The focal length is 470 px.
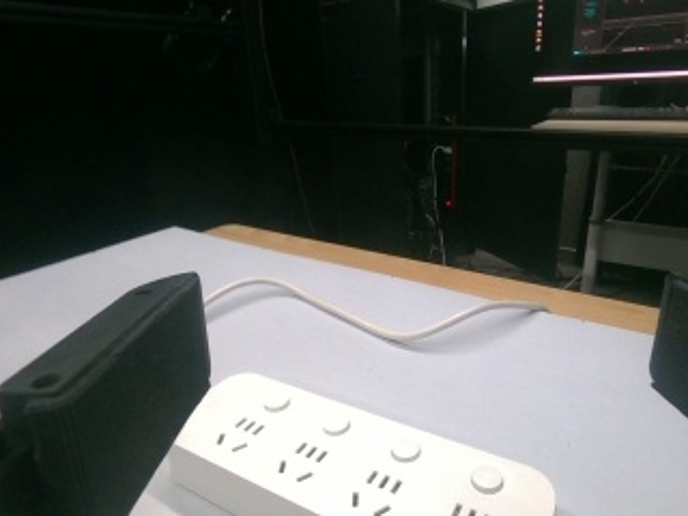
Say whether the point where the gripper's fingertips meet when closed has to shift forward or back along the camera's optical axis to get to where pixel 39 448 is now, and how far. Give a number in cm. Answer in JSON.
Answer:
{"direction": "back", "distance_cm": 5.5}

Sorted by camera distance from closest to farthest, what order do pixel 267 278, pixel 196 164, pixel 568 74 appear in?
pixel 267 278 < pixel 196 164 < pixel 568 74

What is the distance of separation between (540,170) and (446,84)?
0.459 meters

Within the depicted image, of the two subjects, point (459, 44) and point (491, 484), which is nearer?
point (491, 484)

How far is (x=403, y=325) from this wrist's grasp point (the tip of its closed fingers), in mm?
302

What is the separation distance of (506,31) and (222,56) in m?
0.924

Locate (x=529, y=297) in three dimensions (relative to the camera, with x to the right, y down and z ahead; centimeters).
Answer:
(19.2, 4.1, 46.7)

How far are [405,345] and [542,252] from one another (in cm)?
151.0

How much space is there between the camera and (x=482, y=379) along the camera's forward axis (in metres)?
0.331

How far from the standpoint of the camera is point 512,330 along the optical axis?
38.8 centimetres

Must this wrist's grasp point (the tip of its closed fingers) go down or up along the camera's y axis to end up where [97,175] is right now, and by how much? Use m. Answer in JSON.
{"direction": "up", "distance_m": 0.177}

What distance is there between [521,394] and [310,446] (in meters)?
0.157

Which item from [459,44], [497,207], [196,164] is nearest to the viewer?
[196,164]

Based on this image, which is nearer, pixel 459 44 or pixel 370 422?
pixel 370 422

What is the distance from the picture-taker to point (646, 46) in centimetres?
122.0

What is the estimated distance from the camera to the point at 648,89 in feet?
4.472

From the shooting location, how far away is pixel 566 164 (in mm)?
1687

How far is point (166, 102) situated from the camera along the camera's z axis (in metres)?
1.082

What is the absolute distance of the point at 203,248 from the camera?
637 millimetres

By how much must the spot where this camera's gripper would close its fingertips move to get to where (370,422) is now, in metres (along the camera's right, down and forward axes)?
(-0.002, 0.081, 0.143)

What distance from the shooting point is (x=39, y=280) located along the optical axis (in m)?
0.565

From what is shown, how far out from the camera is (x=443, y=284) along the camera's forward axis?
1.680 feet

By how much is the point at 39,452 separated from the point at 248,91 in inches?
48.27

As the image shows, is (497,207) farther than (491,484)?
Yes

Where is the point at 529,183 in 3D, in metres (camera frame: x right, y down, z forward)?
(0.692, -0.276, 1.688)

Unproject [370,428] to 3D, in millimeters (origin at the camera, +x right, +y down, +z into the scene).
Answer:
(15, 92, 249)

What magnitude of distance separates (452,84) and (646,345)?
4.812 feet
